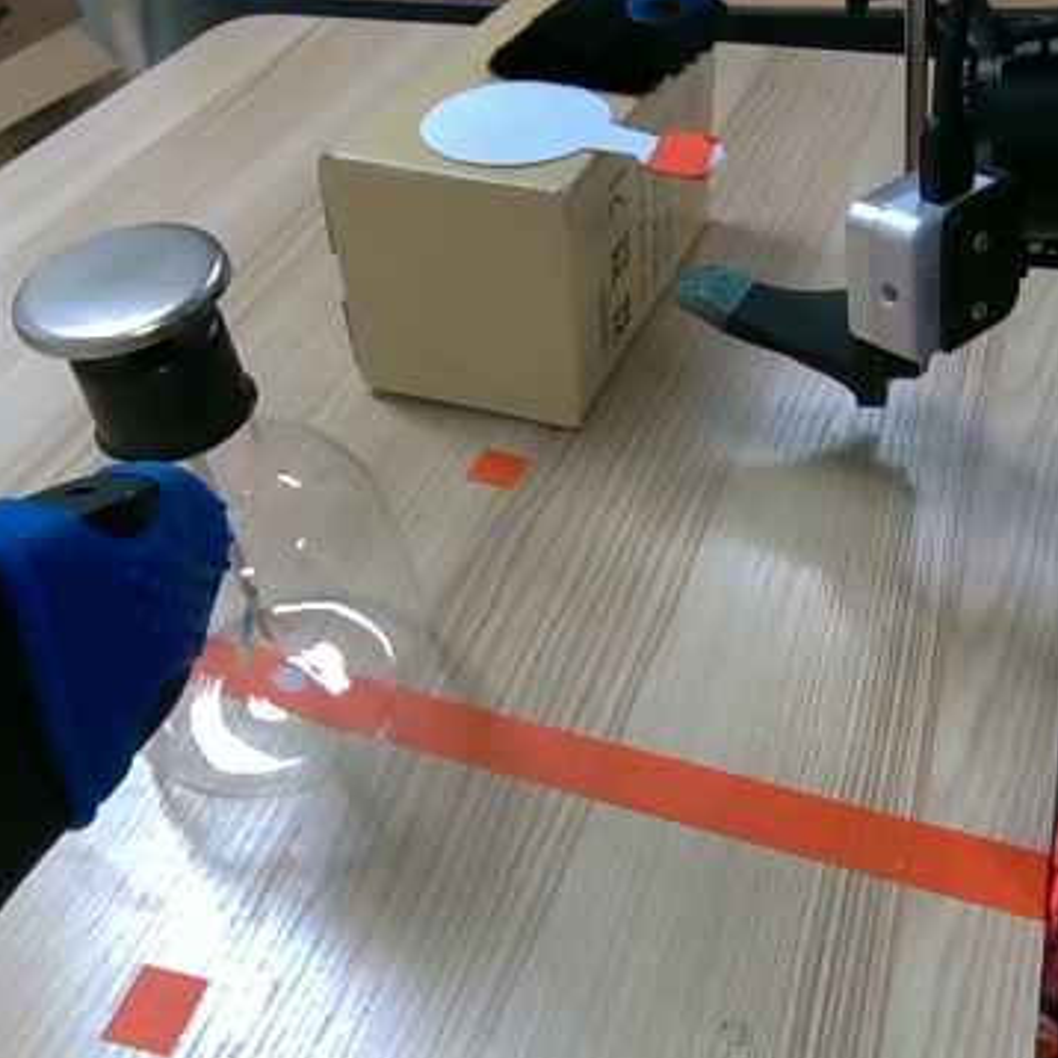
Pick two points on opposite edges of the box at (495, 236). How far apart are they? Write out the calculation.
True size ≈ 13.3 cm
Edges: (381, 109), (614, 368)
Size in pixels = √((614 − 381)² + (368 − 109)²) = 348 px
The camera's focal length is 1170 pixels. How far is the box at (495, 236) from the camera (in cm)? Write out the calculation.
Distance from the camera = focal length × true size ÷ size in pixels = 1170 × 13.3 ÷ 348 = 44.7 cm
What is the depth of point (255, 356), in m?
0.505
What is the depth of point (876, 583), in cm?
38.5
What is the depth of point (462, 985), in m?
0.291
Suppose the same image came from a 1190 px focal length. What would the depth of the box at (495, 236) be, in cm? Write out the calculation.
Distance from the camera = focal length × true size ÷ size in pixels = 1190 × 13.3 ÷ 348 = 45.5 cm
